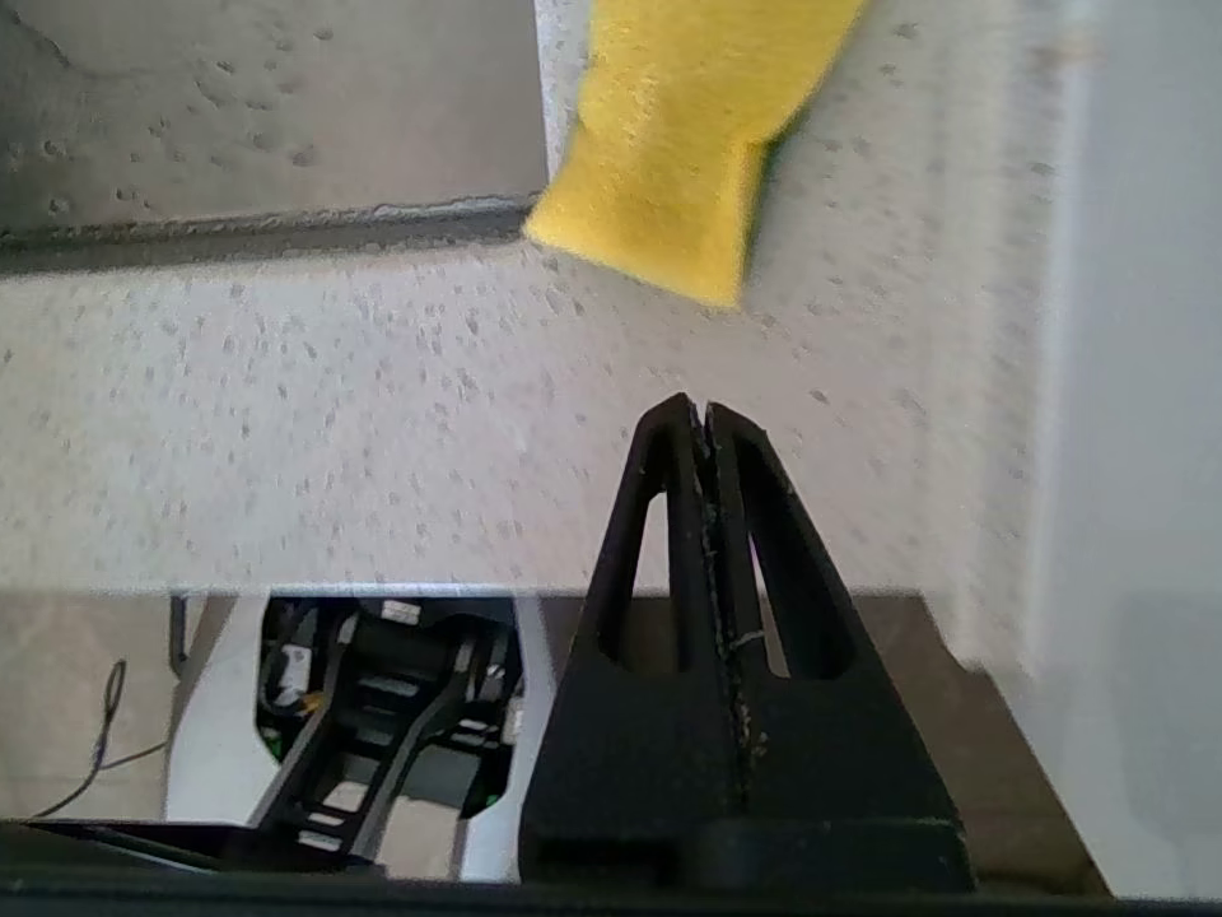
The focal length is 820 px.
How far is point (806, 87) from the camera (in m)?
0.200
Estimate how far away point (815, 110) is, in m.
0.213
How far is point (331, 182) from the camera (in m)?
0.434
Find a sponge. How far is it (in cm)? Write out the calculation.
Pixel: (682, 127)
Opposite edges: (581, 77), (775, 148)
Span in the image = sqrt((775 - 581)**2 + (148 - 77)**2) = 207 px
True span ~ 5.3 cm
Distance = focal length * true span / span in the image = 820 * 5.3 / 207 = 21.0 cm
